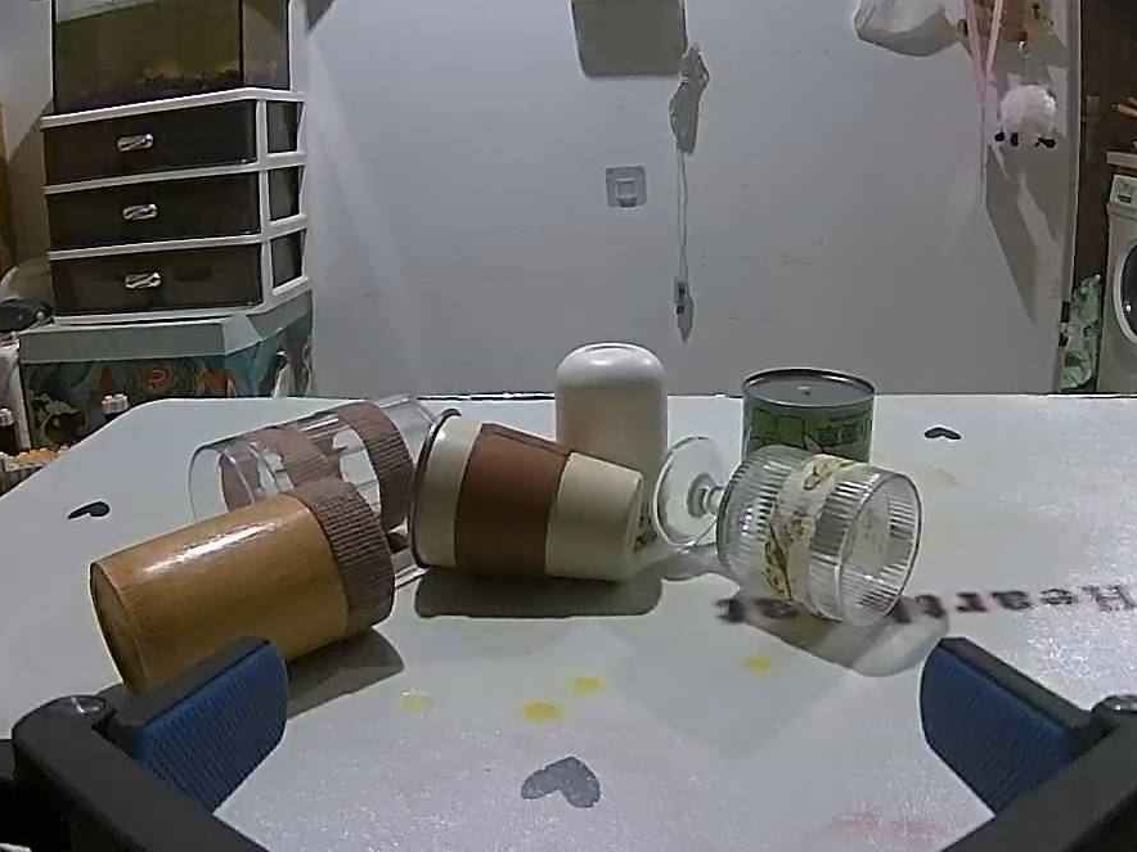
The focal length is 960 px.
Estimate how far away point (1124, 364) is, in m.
2.92
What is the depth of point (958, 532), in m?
0.53
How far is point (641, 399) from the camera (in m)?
0.51
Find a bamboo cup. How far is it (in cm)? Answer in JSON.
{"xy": [239, 589], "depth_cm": 36.5}
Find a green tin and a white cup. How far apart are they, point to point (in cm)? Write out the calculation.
Green tin: pixel (810, 411), depth ~ 49.3 cm
White cup: pixel (612, 405), depth ~ 50.4 cm
Gap across the image ~ 10.3 cm
Depth gap = 50.4 - 49.3 = 1.1 cm
Straight-line distance = sqrt(gap across the image**2 + depth gap**2) = sqrt(10.3**2 + 1.1**2) = 10.4 cm
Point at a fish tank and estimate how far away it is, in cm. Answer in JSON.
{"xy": [169, 37], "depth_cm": 110.6}
